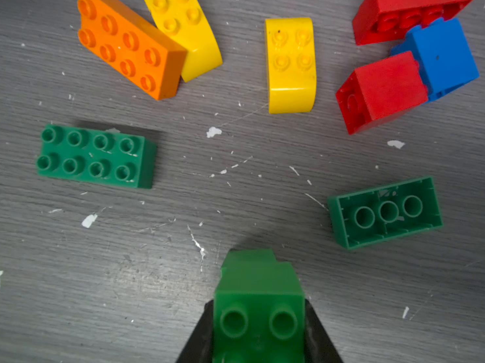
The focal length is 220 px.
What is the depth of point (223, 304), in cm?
7.6
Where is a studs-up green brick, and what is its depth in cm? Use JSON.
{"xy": [96, 157], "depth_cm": 13.9}
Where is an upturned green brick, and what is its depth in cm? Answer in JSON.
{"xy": [386, 212], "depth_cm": 14.2}
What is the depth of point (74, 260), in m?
0.15
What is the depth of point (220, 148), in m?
0.16
